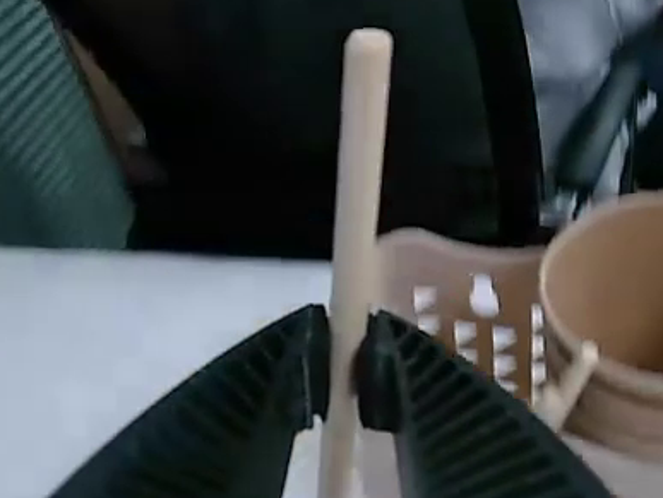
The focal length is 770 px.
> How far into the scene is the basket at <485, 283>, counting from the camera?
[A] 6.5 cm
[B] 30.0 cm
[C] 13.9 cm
[B]
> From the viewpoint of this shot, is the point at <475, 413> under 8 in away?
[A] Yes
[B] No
[A]
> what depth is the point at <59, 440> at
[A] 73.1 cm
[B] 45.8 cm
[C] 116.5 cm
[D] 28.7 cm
[B]
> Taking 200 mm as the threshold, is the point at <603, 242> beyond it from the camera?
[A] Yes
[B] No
[A]
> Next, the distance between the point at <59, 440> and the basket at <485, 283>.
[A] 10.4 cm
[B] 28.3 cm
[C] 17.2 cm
[B]
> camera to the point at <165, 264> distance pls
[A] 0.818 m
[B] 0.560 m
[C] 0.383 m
[B]
